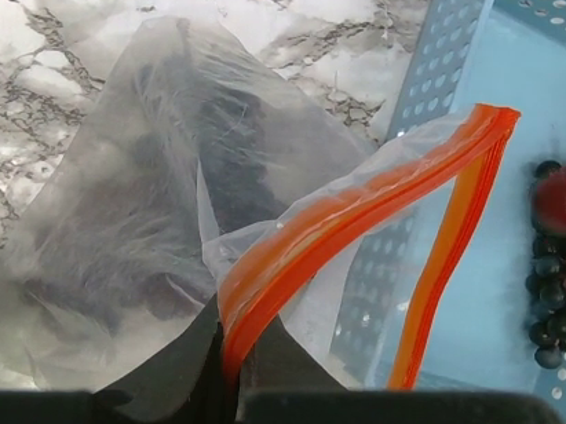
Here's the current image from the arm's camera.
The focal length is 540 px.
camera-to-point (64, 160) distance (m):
0.312
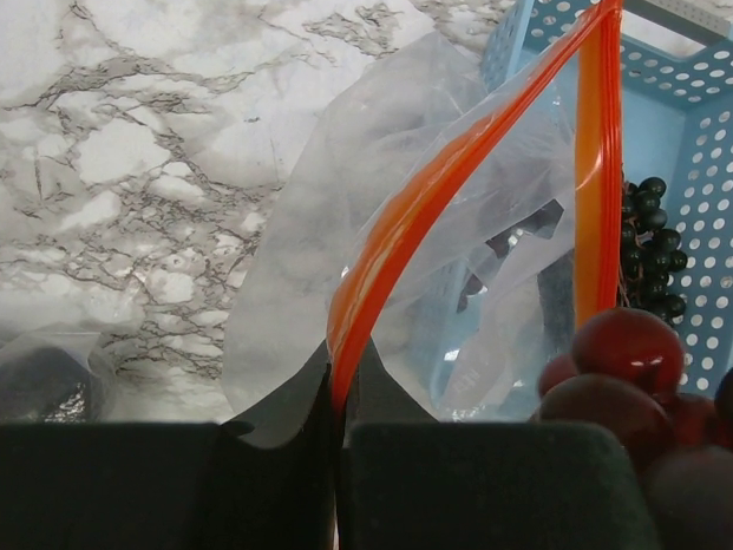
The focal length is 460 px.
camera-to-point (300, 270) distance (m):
0.335
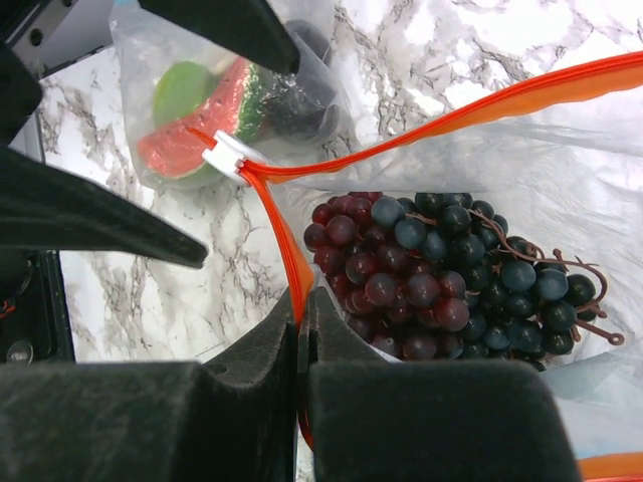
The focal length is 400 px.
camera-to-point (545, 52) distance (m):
0.374
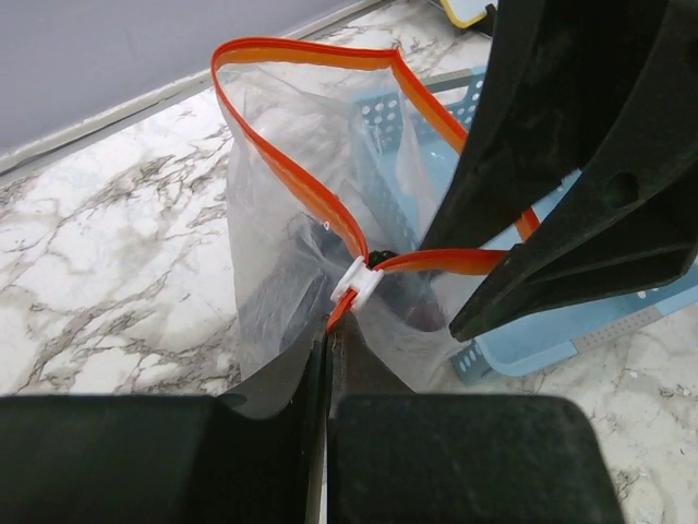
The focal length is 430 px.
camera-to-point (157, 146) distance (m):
0.478
